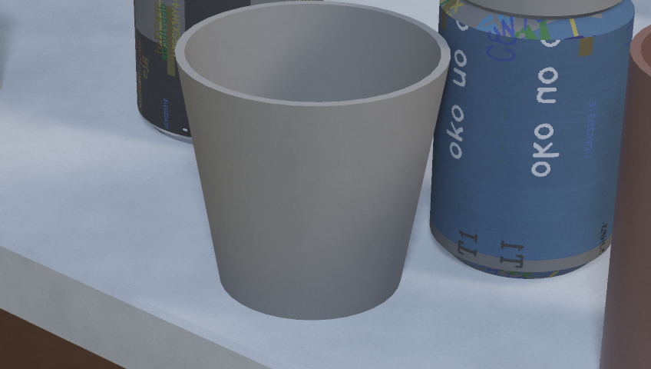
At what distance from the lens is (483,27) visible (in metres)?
0.576

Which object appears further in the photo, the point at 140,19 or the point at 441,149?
the point at 140,19

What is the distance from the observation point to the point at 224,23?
0.605m

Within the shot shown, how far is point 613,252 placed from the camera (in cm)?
53.1

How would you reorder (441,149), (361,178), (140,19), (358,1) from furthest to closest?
(358,1) > (140,19) > (441,149) > (361,178)

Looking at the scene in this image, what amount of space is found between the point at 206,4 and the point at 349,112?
0.147m

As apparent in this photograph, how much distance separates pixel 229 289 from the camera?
0.600 meters

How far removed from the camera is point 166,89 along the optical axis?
697 millimetres

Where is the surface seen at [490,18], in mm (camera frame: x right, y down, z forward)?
(52, -53, 576)

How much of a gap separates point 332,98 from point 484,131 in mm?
62

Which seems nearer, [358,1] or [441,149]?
[441,149]

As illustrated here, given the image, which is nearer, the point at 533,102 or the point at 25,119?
the point at 533,102

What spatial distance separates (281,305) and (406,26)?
10.2cm

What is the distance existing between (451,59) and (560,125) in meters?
0.041

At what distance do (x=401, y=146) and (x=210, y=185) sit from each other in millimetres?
64

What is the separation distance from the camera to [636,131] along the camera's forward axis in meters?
0.504

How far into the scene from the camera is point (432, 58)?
59.0cm

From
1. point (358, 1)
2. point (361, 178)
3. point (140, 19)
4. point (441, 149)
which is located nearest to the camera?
point (361, 178)

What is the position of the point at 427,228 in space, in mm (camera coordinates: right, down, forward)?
(36, 16, 646)

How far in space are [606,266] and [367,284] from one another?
90 mm

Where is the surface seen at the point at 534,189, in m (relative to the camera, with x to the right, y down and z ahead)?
(0.068, 0.002, 0.593)

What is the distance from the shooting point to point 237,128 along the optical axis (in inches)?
21.76

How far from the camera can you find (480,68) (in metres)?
0.581
